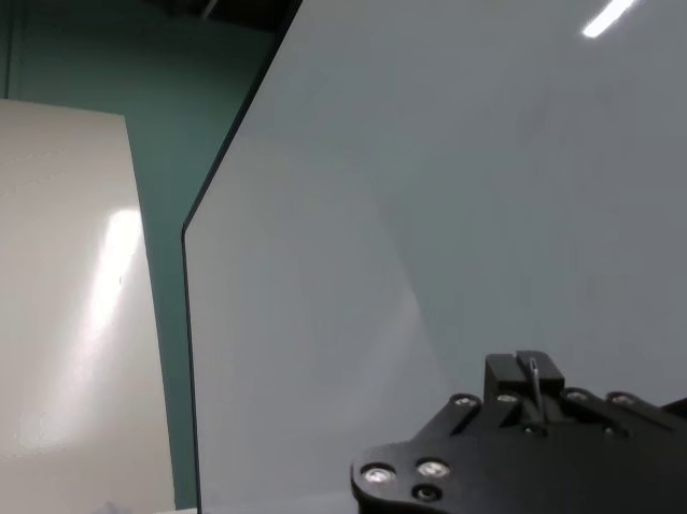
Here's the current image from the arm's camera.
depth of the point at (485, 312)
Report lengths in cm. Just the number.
34.1
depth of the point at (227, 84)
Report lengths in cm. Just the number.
222.4
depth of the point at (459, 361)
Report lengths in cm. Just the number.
35.7
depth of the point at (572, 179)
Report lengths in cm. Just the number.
29.6
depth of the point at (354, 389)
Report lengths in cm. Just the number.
45.6
